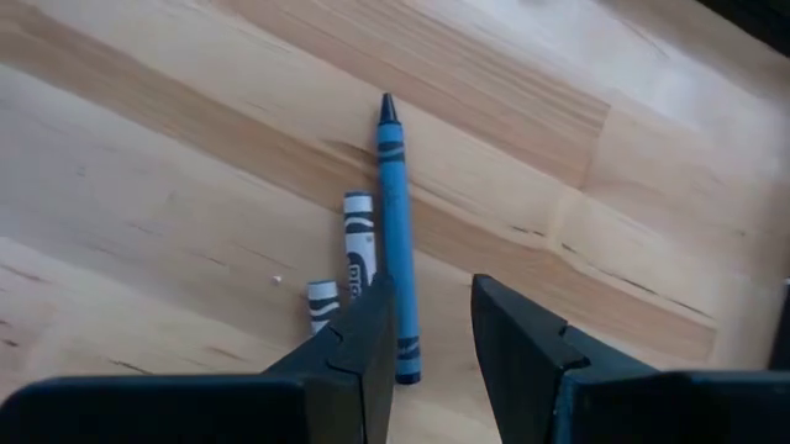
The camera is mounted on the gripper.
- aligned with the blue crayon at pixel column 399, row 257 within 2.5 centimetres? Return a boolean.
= true
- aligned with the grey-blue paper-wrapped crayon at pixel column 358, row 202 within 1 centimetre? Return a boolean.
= false
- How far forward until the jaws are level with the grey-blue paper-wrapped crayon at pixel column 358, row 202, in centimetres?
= 2.3
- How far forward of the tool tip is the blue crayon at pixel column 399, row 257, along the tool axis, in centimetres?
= 1.7
